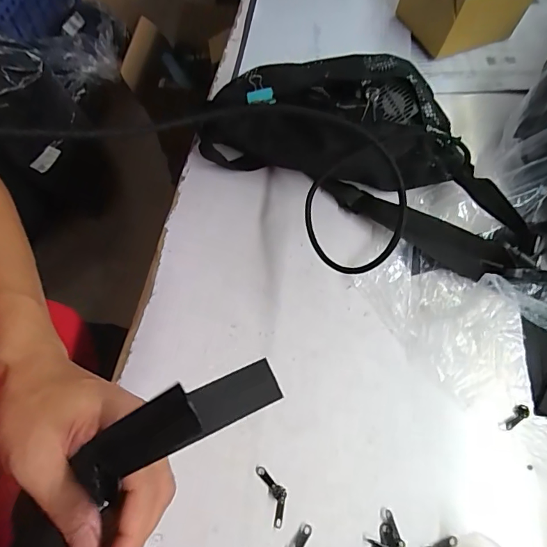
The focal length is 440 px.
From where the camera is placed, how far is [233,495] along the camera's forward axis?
354 mm

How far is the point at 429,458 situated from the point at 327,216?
245 millimetres

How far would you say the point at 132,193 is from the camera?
134.6 centimetres

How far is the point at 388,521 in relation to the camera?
351mm

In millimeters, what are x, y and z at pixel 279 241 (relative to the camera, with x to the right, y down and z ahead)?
(6, -34, 444)

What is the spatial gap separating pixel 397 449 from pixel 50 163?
1.12m

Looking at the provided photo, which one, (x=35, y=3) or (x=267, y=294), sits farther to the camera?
(x=35, y=3)

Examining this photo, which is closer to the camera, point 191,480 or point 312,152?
point 191,480

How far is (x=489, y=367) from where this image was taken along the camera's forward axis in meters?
0.40

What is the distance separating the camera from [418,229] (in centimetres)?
43.1

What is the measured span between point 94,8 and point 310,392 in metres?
1.54

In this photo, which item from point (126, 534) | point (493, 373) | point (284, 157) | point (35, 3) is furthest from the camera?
point (35, 3)

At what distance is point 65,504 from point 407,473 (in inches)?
9.97

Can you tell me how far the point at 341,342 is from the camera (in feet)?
1.33

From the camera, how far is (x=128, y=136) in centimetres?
129.1

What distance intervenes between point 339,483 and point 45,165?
111.8cm

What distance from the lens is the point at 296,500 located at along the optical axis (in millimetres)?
356

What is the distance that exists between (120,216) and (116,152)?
7.79 inches

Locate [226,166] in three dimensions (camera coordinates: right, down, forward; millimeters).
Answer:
(-52, -119, 476)

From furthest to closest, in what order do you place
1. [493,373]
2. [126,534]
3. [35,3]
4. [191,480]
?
1. [35,3]
2. [493,373]
3. [191,480]
4. [126,534]

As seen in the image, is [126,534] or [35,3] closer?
[126,534]

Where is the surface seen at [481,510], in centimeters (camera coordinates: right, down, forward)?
(16.1, 18.2, 35.6)

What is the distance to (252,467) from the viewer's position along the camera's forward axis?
1.188 ft
